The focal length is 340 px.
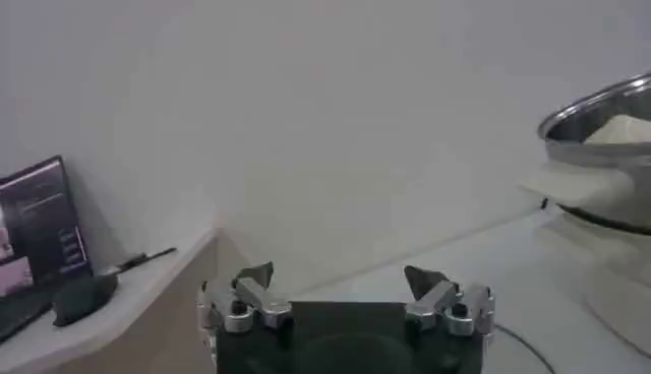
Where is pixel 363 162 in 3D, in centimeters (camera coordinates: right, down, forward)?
(7.7, -4.9, 64.4)

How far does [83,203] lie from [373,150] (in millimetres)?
603

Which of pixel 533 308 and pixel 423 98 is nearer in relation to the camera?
pixel 533 308

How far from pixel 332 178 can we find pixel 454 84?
0.28 metres

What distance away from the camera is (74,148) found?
66.3 cm

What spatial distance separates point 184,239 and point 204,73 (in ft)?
1.05

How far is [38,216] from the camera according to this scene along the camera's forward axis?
0.66 metres

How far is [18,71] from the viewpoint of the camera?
633 mm

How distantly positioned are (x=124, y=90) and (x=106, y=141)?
10.9 cm

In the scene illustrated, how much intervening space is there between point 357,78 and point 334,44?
0.07 m

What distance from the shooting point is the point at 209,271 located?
0.72 meters

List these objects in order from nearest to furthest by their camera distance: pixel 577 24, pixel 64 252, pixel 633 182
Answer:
pixel 633 182
pixel 577 24
pixel 64 252

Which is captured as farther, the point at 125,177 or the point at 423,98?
the point at 125,177

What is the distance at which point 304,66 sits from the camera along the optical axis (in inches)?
23.83

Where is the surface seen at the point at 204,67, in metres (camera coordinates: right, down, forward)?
(-0.218, -0.221, 0.615)

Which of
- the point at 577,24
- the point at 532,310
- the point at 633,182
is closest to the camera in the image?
the point at 633,182

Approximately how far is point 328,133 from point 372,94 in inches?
4.29

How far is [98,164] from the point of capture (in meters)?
0.67

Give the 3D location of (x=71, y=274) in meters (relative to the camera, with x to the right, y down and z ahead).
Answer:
(-0.485, 0.169, 0.642)

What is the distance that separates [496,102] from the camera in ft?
1.97

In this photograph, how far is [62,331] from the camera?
0.40m

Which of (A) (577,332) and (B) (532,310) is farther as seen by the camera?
(B) (532,310)

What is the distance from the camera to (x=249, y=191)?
671mm
